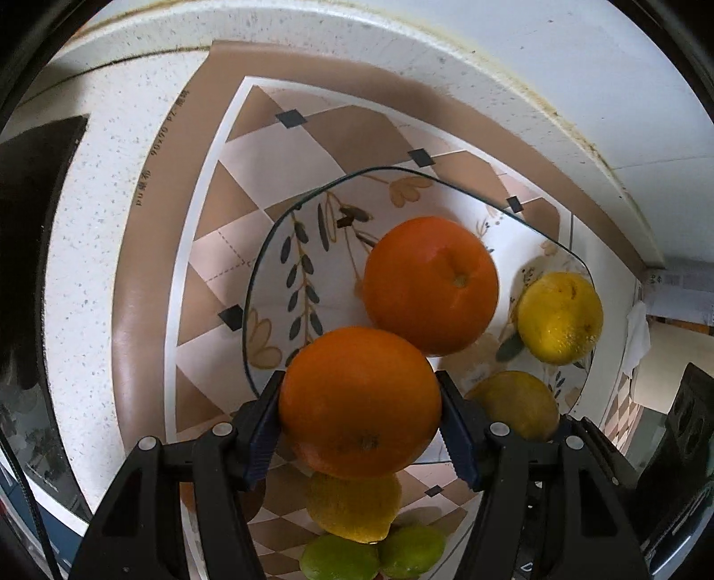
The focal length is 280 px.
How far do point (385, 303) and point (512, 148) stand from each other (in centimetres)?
17.6

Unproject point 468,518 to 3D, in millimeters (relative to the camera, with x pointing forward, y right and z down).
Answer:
(210, 116, 230)

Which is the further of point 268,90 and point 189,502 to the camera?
point 268,90

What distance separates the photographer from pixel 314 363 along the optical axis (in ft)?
0.286

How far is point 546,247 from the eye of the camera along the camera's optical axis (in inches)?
6.18

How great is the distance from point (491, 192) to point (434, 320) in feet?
0.408

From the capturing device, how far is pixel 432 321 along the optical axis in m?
0.105

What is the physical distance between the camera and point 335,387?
0.268 ft

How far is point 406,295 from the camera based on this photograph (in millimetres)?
103

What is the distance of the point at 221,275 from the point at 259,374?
58mm

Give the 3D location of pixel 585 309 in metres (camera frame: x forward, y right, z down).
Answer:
(0.122, 0.133, 0.004)

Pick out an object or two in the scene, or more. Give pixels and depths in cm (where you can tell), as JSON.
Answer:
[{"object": "yellow lemon", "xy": [559, 318], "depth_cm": 13.2}, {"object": "checkered mat", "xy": [232, 188], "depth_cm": 12.9}, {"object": "floral plate", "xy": [286, 250], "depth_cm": 11.9}, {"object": "yellow fruit", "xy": [353, 509], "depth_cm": 11.4}, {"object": "black stove", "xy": [27, 232]}]

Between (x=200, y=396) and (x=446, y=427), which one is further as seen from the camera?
(x=200, y=396)

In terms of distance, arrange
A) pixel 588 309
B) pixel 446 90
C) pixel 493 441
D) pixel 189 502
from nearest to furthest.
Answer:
pixel 493 441
pixel 189 502
pixel 588 309
pixel 446 90

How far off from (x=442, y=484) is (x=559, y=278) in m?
0.186

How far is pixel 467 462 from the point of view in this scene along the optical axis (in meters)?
0.069

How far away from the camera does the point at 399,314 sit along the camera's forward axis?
4.20 inches

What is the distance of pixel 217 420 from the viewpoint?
14.0cm
